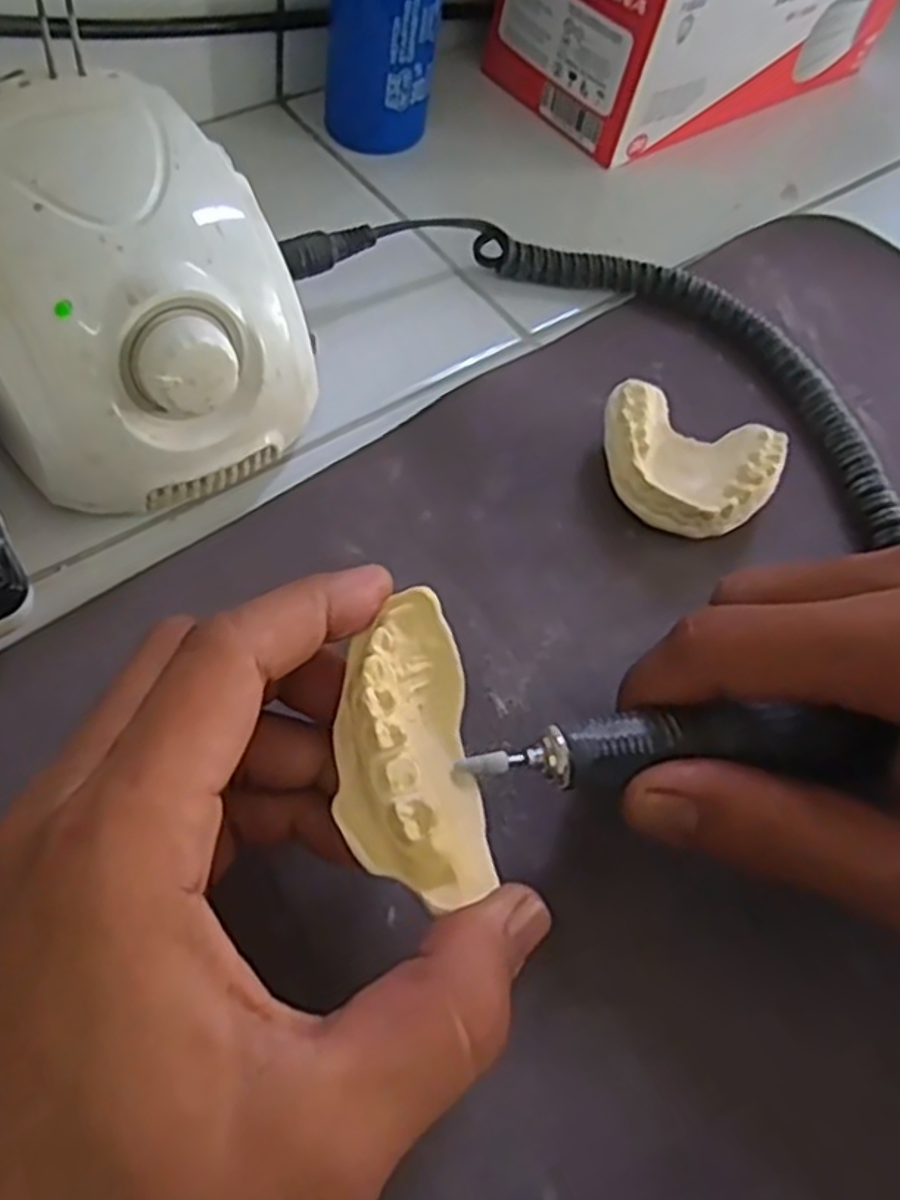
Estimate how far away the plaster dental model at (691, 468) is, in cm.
31.6
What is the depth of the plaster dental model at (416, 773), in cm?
21.8
